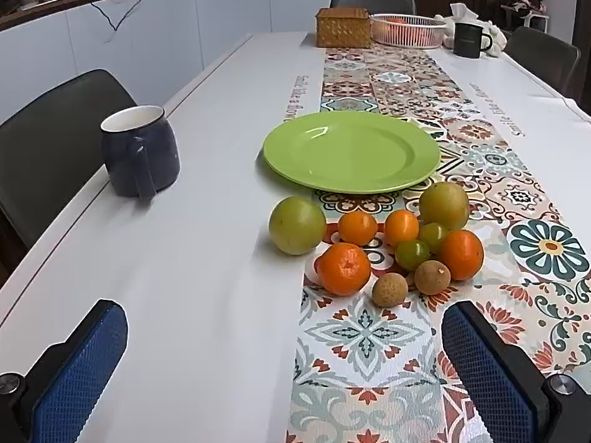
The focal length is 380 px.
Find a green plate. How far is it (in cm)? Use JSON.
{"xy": [342, 152], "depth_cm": 47.5}
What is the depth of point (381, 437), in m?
0.190
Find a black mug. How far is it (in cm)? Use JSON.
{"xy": [470, 35], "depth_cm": 92.9}
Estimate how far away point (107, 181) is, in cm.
45.7
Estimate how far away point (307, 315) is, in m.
0.275
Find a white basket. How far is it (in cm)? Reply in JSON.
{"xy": [390, 29], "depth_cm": 103.2}
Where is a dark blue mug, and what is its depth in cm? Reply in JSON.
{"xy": [138, 139], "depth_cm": 38.3}
